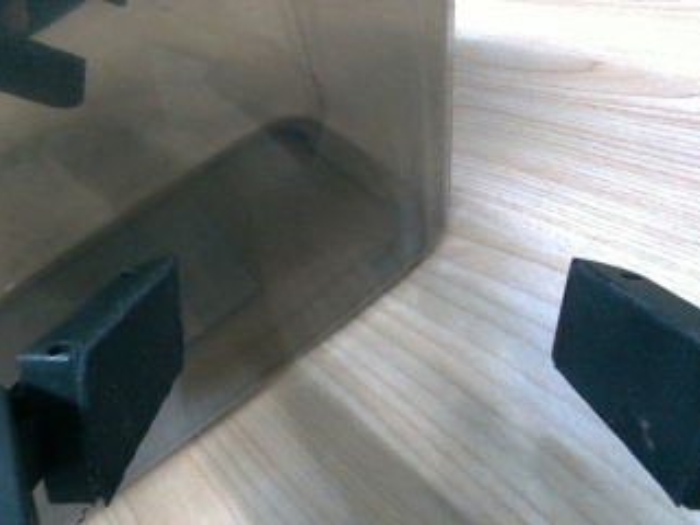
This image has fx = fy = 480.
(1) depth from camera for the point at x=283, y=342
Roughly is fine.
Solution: 6 inches
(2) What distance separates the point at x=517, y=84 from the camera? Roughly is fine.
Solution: 8 inches
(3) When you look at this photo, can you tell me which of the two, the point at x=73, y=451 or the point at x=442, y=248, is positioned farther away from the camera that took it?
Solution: The point at x=442, y=248
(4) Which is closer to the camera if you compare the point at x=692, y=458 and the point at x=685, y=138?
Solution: The point at x=692, y=458
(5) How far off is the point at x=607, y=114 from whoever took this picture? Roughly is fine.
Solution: 7 inches
